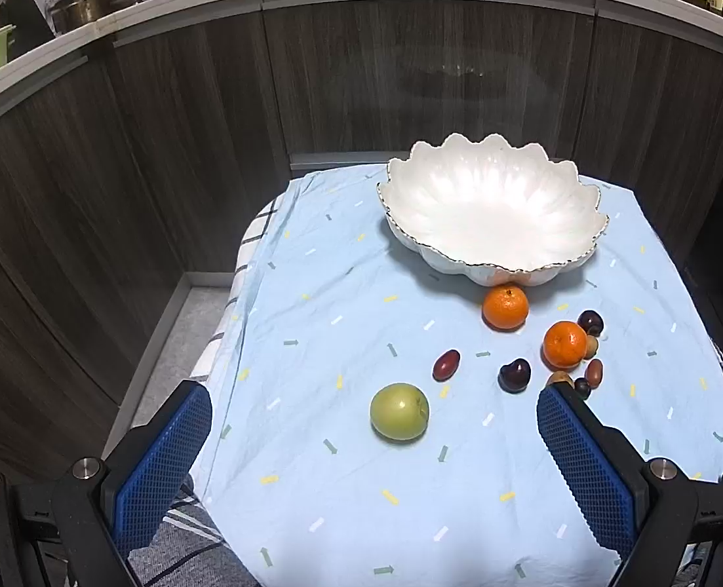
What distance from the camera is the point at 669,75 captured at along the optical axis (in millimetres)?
529

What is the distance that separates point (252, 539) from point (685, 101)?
3.264 feet

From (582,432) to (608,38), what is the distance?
762 millimetres

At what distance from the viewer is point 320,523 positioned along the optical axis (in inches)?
11.12

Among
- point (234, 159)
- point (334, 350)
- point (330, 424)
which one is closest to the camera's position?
point (330, 424)

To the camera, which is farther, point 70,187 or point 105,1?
point 105,1

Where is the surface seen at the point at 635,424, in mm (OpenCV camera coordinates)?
(255, 127, 302)

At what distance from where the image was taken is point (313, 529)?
0.28 meters

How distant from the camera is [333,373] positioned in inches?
14.96

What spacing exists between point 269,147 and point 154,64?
312mm

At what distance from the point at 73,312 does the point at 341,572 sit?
0.71m

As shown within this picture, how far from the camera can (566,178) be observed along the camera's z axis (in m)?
0.49

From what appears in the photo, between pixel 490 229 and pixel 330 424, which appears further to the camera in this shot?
pixel 490 229

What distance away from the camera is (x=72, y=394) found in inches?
25.18

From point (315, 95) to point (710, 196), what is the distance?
3.032 ft

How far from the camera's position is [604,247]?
0.46 metres

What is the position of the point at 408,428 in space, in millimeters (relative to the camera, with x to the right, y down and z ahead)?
(36, 108, 308)

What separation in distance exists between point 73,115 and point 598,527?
0.90 metres

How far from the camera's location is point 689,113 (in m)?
0.57

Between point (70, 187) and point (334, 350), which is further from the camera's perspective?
point (70, 187)

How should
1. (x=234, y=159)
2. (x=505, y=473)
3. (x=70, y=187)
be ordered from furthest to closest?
1. (x=234, y=159)
2. (x=70, y=187)
3. (x=505, y=473)

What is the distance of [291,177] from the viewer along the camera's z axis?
2.724 ft

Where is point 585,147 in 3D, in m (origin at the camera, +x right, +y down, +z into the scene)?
(0.456, -0.294, 0.690)
